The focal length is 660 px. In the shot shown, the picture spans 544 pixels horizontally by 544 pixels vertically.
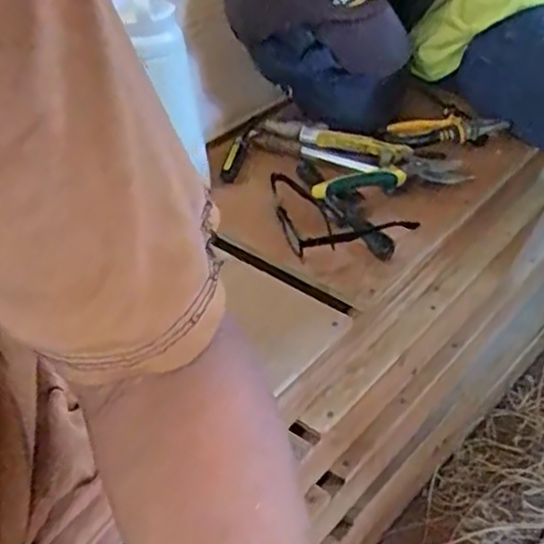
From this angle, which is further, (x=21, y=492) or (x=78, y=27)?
(x=21, y=492)

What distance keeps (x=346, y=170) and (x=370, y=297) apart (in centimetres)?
21.9

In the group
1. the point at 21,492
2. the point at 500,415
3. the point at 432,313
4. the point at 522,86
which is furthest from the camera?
the point at 500,415

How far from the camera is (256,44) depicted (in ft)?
2.947

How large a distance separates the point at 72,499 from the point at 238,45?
2.322ft

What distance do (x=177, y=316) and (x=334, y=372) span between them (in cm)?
45.1

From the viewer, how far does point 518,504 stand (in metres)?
0.787

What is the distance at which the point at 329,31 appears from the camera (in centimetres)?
83.6

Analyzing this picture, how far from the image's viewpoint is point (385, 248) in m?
0.704

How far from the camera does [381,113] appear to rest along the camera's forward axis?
0.854 m

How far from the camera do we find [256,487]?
248 millimetres

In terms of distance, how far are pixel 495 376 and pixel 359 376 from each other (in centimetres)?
35.1

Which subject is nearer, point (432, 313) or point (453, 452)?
point (432, 313)

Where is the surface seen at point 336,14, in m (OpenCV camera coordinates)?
(0.080, -0.317, 0.826)

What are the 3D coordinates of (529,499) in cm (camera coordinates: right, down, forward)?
(31.7, 28.1, 78.7)

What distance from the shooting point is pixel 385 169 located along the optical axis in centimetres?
76.0

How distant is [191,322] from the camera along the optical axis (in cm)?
27.0

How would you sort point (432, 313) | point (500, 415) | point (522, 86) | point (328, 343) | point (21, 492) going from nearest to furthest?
1. point (21, 492)
2. point (328, 343)
3. point (432, 313)
4. point (522, 86)
5. point (500, 415)

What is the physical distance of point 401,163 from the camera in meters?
0.787

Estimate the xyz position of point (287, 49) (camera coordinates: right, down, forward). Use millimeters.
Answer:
(22, -288, 872)

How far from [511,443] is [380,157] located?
42.1 cm

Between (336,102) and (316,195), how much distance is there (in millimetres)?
180

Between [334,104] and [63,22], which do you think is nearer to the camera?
[63,22]
